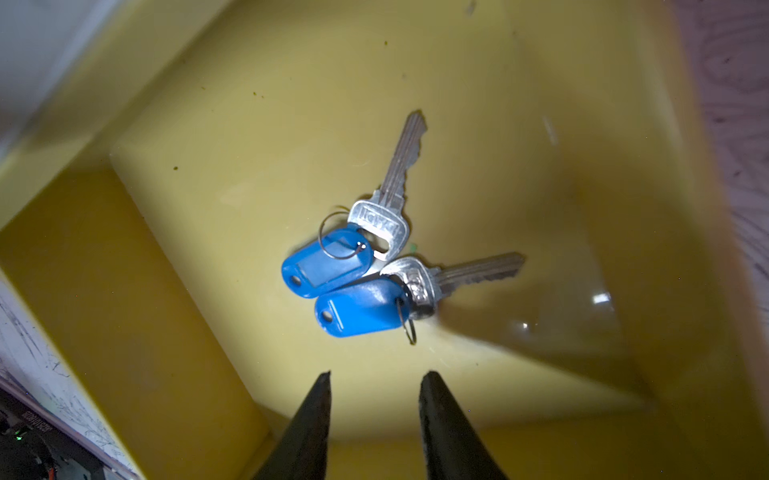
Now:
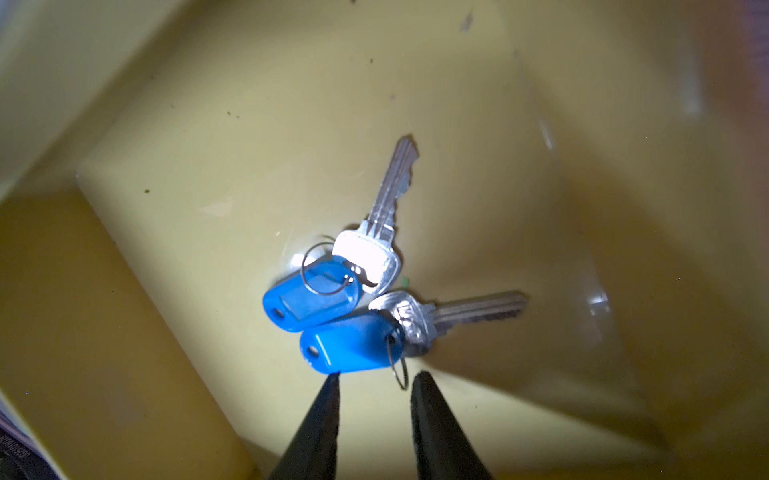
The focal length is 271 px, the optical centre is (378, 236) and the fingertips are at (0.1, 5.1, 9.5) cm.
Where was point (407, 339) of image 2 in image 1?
[415, 302]
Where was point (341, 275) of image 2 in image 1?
[355, 241]
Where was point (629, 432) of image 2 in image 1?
[616, 383]
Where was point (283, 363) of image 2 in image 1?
[298, 328]
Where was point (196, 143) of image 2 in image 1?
[223, 123]
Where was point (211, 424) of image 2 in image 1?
[229, 388]
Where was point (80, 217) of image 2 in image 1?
[112, 193]
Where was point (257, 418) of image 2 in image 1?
[272, 383]
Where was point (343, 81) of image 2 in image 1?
[360, 62]
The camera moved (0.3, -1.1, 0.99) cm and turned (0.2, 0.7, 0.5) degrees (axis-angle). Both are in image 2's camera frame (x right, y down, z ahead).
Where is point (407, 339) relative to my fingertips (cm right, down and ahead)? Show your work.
Match in image 1: (415, 302)
Lens distortion: small
With the camera's turn undone = (415, 302) rotated by (-0.2, -0.7, -0.5) degrees = (412, 303)
Parallax in y = 303 − 339 = -36 px
Pixels from centre = 303 − 236 = 67 px
Depth = (focal length × move down − pixels from centre × move ahead) ÷ parallax = (271 × (-1.1) − 67 × 0.99) ÷ (-36) = (-298.1 − 66.33) ÷ (-36) = -364.43 ÷ (-36) = 10.1 cm
Right of the camera ≈ 1.1 cm
Down from the camera ≈ 3.6 cm
Offset = (right, down, depth) − fingertips = (1.1, 3.6, 10.1) − (0.1, 5.1, 9.5) = (1.0, -1.5, 0.6) cm
Between the fingers? maybe
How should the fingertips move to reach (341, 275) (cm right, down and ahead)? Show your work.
Match in image 1: (355, 241)
Lens distortion: small, but non-square pixels can throw off triangulation
Depth by eye ≈ 9.9 cm
Right of the camera = (x − centre x) × depth ÷ focal length = (341 − 378) × 9.9 ÷ 271 = -1.4 cm
Down from the camera = (y − centre y) × depth ÷ focal length = (275 − 236) × 9.9 ÷ 271 = 1.4 cm
Offset = (right, down, depth) − fingertips = (-1.4, 1.4, 9.9) − (0.1, 5.1, 9.5) = (-1.5, -3.7, 0.4) cm
Between the fingers? no
